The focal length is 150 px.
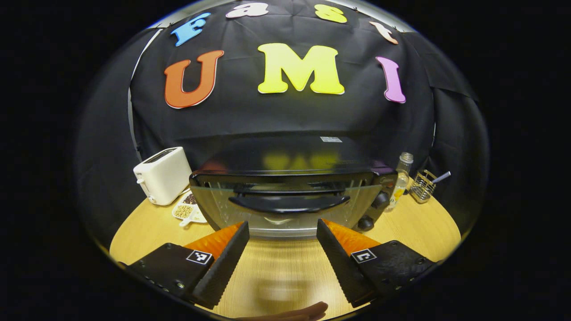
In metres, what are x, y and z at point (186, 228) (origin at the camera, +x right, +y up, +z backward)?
(-0.268, -0.202, -0.286)

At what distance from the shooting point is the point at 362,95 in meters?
0.452

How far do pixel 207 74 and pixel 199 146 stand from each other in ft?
1.140

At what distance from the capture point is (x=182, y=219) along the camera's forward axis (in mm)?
311

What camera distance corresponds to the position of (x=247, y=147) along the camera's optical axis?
0.312 m

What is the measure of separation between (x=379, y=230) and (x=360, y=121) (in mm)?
460

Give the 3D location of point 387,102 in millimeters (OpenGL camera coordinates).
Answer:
(467, 311, -454)

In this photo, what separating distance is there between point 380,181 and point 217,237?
0.744 feet

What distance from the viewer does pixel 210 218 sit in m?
0.223

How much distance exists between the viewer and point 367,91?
1.453 ft

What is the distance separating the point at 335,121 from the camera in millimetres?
497

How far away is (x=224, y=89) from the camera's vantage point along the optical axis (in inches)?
17.54

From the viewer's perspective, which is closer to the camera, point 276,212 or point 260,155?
point 276,212

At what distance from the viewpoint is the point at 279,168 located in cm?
20.4

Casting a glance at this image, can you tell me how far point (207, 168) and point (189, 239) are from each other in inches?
9.60

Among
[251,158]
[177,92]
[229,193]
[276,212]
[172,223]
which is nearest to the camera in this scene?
[276,212]

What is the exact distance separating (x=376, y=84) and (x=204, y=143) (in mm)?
781

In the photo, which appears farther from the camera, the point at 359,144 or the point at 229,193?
the point at 359,144

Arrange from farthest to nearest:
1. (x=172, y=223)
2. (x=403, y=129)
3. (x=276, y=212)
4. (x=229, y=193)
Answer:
(x=403, y=129) > (x=172, y=223) > (x=229, y=193) > (x=276, y=212)

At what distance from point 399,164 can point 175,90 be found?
0.857 meters

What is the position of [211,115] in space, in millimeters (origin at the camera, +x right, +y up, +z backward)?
(-281, 214, -478)

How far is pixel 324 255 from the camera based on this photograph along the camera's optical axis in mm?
229

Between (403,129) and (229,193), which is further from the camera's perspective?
(403,129)
